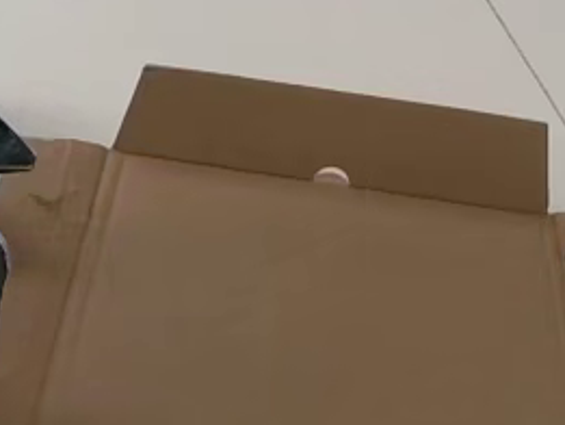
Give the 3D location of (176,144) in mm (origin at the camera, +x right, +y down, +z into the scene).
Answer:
(-46, -30, 361)

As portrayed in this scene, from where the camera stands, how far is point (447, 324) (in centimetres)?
31.9

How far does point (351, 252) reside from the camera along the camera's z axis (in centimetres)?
33.6

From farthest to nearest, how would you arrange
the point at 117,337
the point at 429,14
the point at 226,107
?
the point at 429,14, the point at 226,107, the point at 117,337

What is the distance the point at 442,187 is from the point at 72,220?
0.16m

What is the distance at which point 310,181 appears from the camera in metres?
0.36

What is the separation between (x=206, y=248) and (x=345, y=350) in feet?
0.22

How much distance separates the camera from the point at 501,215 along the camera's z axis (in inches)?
14.36

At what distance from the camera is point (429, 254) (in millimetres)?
342

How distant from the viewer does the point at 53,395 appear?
270mm

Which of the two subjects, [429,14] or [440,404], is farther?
[429,14]

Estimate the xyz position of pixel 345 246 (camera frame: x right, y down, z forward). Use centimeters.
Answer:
(2.4, 1.3, 33.8)

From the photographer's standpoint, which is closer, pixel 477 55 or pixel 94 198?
pixel 94 198

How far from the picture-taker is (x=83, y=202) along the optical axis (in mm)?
330

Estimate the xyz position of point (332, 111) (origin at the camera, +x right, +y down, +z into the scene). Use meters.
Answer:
(0.022, -0.046, 0.379)

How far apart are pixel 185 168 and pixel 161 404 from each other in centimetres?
11.3

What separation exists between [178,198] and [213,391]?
0.295 ft

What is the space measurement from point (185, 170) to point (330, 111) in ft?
0.24

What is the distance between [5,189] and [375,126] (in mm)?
162

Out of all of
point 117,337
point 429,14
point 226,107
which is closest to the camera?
point 117,337

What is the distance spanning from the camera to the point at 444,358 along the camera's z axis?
307mm

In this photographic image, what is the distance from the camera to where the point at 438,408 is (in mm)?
292

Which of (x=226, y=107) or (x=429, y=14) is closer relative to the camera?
(x=226, y=107)
